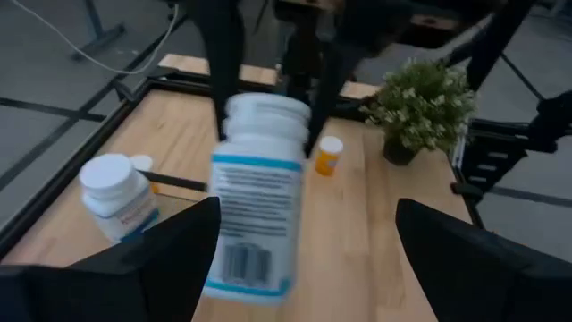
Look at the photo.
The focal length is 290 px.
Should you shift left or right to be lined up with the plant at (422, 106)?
Right.
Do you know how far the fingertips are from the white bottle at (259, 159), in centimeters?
Approximately 2.9 cm.
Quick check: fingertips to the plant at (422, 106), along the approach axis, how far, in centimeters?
Approximately 38.5 cm.
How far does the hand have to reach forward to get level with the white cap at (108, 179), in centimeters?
Approximately 11.6 cm.
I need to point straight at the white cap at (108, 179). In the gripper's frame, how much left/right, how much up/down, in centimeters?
Left: 15.5 cm / down: 3.5 cm.
